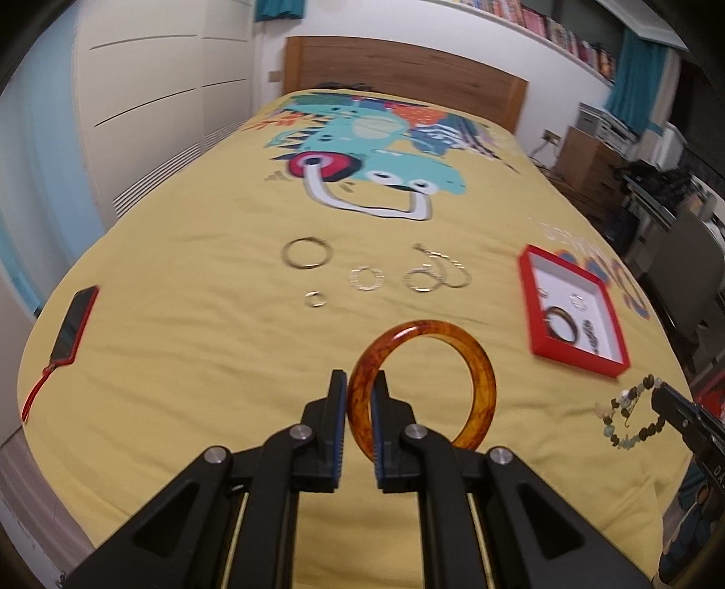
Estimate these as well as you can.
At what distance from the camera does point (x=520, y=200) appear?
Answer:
66.6 centimetres
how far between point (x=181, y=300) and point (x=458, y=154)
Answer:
98.1 centimetres
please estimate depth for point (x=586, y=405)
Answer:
26.3 centimetres
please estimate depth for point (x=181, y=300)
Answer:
32.1 centimetres
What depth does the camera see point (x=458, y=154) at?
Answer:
86.7 centimetres
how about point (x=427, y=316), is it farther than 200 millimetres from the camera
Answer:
Yes
